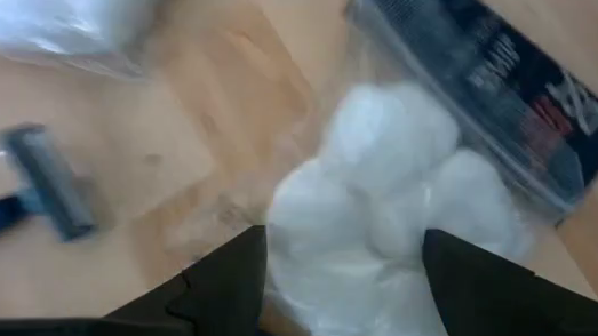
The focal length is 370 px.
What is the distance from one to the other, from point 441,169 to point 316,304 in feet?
0.184

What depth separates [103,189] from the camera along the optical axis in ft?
0.427

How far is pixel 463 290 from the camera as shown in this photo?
82 millimetres

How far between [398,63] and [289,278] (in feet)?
0.249

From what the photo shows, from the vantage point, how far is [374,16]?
11.6 cm

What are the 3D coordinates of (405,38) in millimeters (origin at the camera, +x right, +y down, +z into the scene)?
(33, -40, 113)

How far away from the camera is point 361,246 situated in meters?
0.113

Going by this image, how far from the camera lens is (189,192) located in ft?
0.421

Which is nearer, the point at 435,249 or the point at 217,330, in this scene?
the point at 217,330

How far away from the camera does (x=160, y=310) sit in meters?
0.061

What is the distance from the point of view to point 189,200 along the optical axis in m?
0.128

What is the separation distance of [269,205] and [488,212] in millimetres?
69

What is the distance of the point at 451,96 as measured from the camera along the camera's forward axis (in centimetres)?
11.1

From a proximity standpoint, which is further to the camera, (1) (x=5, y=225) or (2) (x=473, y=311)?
(1) (x=5, y=225)

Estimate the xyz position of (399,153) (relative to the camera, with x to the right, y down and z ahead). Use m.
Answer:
(0.030, -0.004, 0.110)

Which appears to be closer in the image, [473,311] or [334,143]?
[473,311]

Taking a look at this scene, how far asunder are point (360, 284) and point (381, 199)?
2.6cm

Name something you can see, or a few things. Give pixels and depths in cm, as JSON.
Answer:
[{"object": "white crinkly plastic packet", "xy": [383, 216], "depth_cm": 11.1}, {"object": "flat black sachet", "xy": [493, 78], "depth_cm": 11.2}, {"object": "dark blue razor", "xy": [30, 191], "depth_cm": 12.6}]
